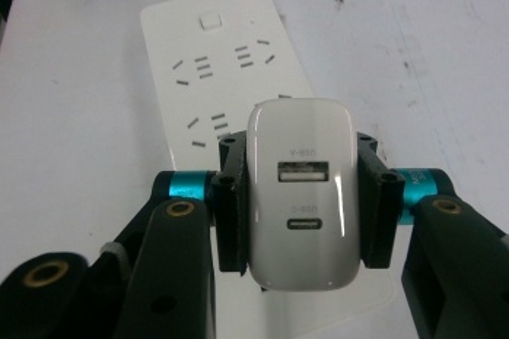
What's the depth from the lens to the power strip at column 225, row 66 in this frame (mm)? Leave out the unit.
188

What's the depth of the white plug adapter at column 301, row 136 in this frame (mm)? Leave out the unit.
100

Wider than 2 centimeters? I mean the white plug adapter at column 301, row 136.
Yes.

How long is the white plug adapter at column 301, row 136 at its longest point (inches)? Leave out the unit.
2.4

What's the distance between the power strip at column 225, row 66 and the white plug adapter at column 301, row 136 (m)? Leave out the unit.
0.108

